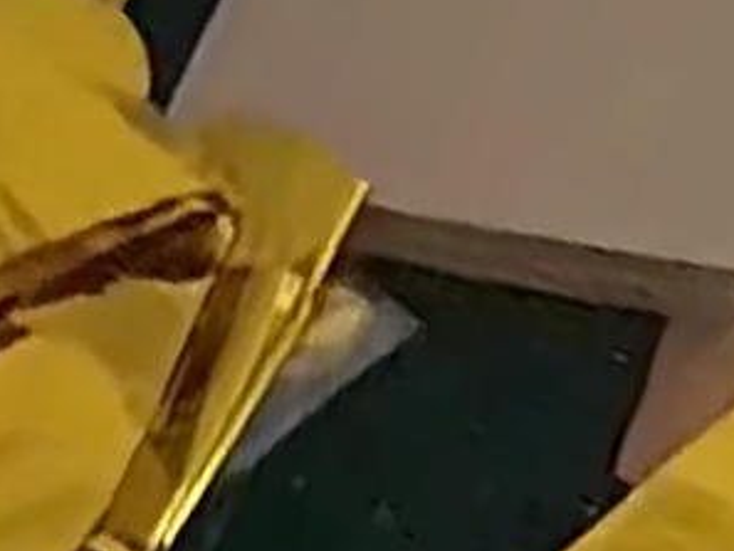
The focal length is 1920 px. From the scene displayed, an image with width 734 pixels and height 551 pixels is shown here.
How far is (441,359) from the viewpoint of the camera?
623 mm

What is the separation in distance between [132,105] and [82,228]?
0.056 m

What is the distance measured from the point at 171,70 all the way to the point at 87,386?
0.128 m

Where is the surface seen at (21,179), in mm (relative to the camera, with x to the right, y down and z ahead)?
(-111, -31, 617)

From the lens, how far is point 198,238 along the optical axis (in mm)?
620

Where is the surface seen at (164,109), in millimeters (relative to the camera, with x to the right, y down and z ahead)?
(-69, -56, 655)

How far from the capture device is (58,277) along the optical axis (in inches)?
24.02

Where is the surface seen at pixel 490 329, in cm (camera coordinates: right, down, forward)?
(4.0, 1.8, 62.8)

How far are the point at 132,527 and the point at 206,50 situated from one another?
0.598ft

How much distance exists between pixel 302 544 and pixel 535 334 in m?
0.103

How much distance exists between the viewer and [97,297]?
24.11 inches

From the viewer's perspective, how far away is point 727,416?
602 mm

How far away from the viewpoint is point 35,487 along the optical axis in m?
0.579

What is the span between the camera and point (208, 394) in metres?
0.593

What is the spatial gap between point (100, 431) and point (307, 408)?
0.218 ft

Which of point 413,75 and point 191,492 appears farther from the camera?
point 413,75

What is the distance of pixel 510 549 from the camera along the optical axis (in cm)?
61.1

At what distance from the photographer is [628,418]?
621 millimetres

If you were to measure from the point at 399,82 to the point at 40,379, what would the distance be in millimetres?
170
